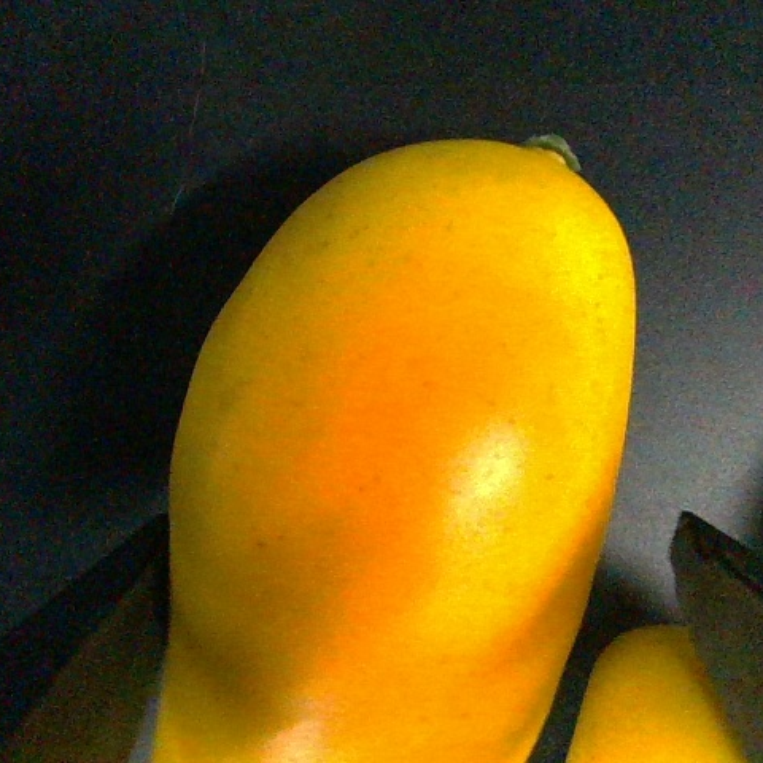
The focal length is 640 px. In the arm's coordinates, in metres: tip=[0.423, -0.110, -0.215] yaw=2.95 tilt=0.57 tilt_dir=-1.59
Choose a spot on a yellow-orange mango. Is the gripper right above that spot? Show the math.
Yellow-orange mango: at (407, 364)
Going straight down, the gripper lands at: (409, 531)
Error right in the picture ≈ 0.000 m
Error up in the picture ≈ 0.025 m
Picture right, in the arm's axes = (cos(yaw), sin(yaw)) = (cos(2.95), sin(2.95)) = (-0.982, 0.190)
Picture up, in the arm's axes = (-sin(yaw), cos(yaw)) = (-0.190, -0.982)
Move = error right * picture right + error up * picture up = 0.000 * (-0.982, 0.190) + 0.025 * (-0.190, -0.982) = (-0.005, -0.025) m
Goal = tip + move = (0.423, -0.110) + (-0.005, -0.025) = (0.418, -0.135) m
Distance to move = sqrt((-0.005)^2 + (-0.025)^2) = 0.025 m
Lined up (within 0.02 m)? 0.025 >= 0.02, so no
